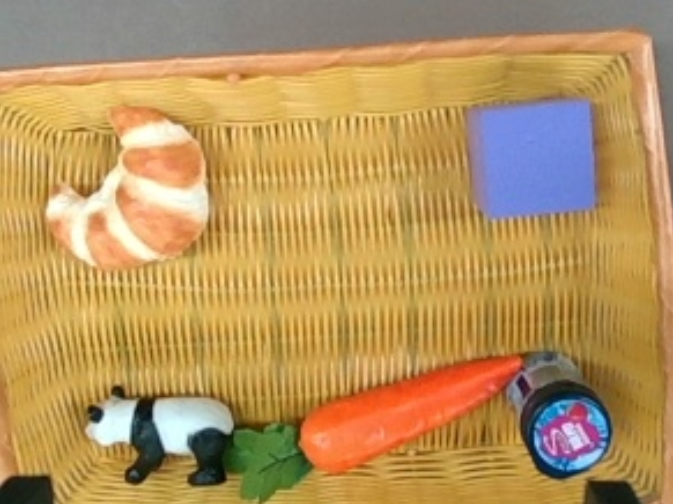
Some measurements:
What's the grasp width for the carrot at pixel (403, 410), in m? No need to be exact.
About 0.03 meters across.
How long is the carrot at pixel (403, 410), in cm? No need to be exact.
It measures roughly 13 centimeters.
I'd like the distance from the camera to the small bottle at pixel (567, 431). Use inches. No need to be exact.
Depth: 19 inches.
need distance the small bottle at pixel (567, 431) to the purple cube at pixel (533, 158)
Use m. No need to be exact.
Roughly 0.15 meters.
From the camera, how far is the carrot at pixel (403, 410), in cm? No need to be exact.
Approximately 54 centimeters.
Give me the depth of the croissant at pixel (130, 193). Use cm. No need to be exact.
51 centimeters or so.
